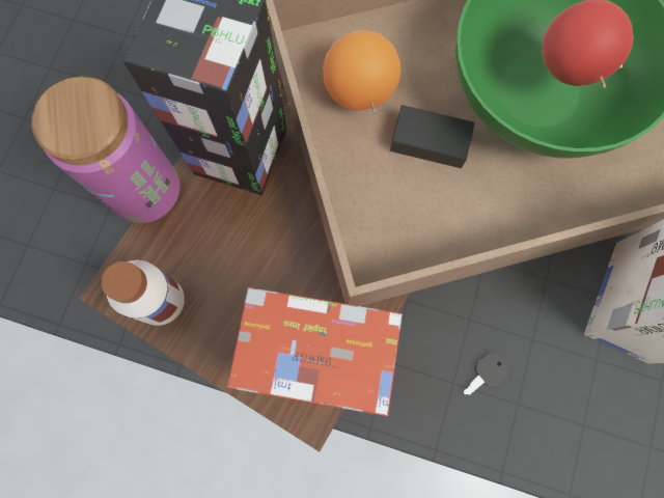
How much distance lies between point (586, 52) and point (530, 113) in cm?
9.9

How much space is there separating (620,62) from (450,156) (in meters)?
0.16

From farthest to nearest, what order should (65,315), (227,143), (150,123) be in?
1. (150,123)
2. (65,315)
3. (227,143)

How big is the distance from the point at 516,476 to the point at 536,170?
0.28 metres

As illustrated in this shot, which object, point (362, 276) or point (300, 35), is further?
point (300, 35)

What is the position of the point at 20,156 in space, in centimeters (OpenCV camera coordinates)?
(-30.3, -9.0, 54.1)

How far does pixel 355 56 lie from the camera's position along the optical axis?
48.5cm

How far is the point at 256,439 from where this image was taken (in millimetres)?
1273

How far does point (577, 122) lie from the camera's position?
0.54m

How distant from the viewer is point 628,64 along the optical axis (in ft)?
1.74

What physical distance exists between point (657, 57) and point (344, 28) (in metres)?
0.29

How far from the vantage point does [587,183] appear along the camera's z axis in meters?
0.53

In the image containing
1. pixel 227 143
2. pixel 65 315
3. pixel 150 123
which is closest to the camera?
pixel 227 143

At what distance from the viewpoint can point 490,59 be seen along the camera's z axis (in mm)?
554

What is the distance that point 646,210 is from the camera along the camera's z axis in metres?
0.45

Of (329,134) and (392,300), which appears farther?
(329,134)

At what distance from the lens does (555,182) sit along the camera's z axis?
0.53 meters

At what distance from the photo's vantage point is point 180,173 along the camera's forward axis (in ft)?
1.76

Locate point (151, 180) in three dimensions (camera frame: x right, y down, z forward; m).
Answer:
(-0.148, -0.057, 0.458)

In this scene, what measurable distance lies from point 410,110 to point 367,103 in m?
0.04

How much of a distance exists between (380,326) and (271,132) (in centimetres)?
22.8

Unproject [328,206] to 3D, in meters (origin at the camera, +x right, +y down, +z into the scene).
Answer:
(-0.003, -0.034, 0.451)
